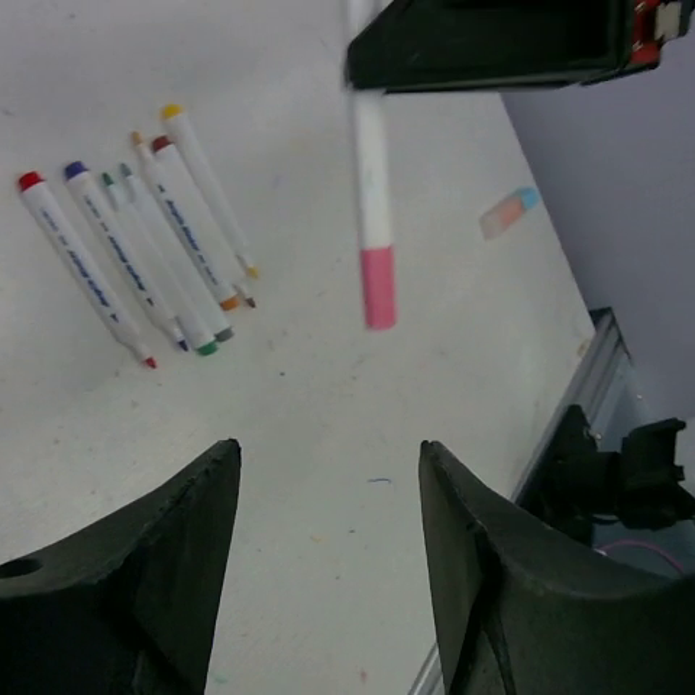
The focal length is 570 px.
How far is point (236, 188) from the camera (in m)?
0.364
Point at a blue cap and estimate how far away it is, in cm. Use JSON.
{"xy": [74, 167], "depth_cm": 28.7}
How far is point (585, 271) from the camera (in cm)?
76.9
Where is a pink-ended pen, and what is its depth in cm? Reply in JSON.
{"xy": [367, 104], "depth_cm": 18.2}
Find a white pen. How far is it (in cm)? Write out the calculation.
Pixel: (38, 199)
Edge pixels: (24, 176), (146, 364)
Span in pixels = √((146 − 24)² + (364 − 176)²) = 224 px
True span ≈ 10.8 cm
Depth = focal length × true span / span in pixels = 570 × 10.8 / 224 = 27.5 cm
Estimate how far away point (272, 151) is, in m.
0.392
